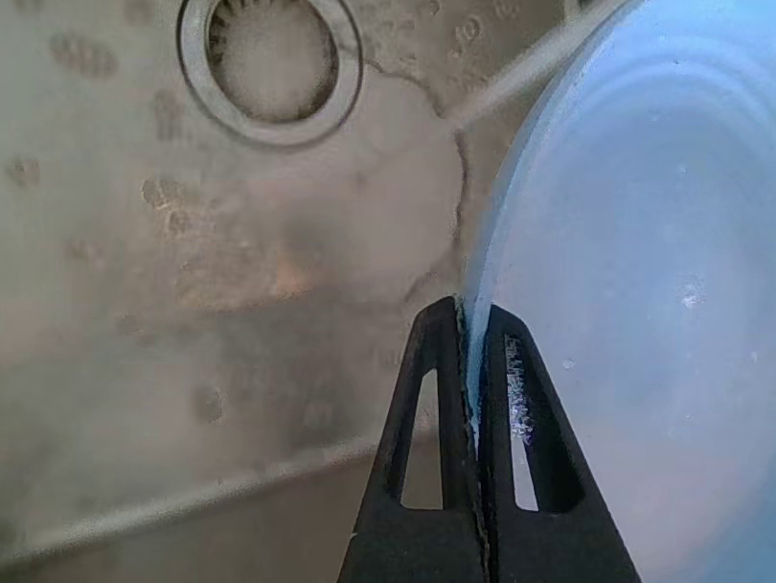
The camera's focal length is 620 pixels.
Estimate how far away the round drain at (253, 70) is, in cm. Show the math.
Actual size ≈ 10.9 cm
Edge pixels: (184, 70), (360, 70)
Apparent size = 360 − 184 = 176 px
Depth = focal length × actual size ÷ apparent size = 620 × 10.9 ÷ 176 = 38.4 cm
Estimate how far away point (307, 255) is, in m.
0.400
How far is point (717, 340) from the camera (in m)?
0.193
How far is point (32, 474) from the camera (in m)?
0.342
